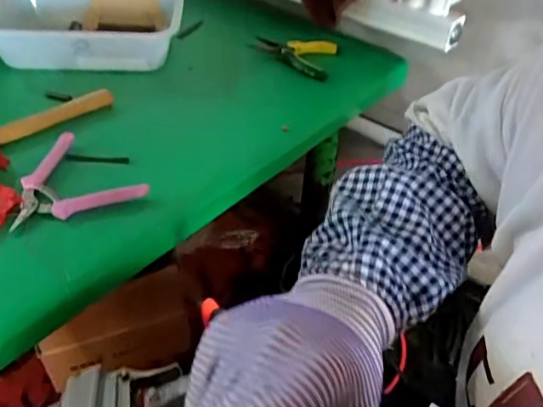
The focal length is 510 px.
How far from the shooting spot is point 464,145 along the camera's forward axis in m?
0.353

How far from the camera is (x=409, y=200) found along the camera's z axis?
0.334 m

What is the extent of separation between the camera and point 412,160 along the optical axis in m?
0.365

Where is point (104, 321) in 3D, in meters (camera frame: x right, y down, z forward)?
(-0.259, 0.183, 0.794)

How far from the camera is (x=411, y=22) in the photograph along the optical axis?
0.782m

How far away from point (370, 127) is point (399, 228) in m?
0.644

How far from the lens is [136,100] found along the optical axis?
68.9 centimetres

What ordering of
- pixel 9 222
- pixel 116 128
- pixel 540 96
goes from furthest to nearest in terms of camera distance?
pixel 116 128, pixel 9 222, pixel 540 96

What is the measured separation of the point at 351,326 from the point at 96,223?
1.149 feet

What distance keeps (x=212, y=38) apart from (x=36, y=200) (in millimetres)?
379

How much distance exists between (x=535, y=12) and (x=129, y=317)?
76.3cm

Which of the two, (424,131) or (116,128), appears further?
(116,128)

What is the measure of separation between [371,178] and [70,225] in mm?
326

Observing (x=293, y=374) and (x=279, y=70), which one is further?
(x=279, y=70)

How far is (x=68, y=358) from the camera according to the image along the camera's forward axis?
0.817m

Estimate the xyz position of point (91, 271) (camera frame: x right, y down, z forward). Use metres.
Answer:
(-0.169, 0.064, 0.482)

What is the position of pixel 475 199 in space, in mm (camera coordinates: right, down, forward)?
(144, -3, 358)

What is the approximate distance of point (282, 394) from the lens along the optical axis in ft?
0.700

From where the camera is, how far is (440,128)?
374 millimetres

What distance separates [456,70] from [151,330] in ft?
2.122

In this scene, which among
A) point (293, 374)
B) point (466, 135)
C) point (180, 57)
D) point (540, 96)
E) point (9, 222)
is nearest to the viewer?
point (293, 374)

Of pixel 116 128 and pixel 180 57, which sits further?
pixel 180 57

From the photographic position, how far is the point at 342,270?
29.2 cm
